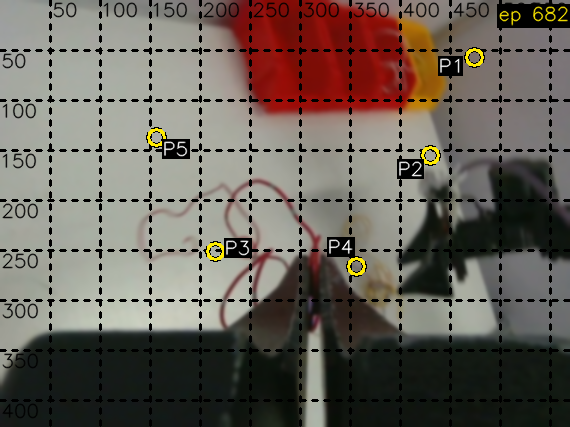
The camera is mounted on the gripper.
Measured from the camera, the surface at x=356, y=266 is 66.6 cm away.
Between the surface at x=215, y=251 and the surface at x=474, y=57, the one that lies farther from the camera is the surface at x=474, y=57.
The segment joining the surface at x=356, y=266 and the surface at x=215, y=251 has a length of 26.6 cm.
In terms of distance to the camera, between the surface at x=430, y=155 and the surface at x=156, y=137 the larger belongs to the surface at x=430, y=155.
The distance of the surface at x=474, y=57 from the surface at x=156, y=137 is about 75.9 cm.
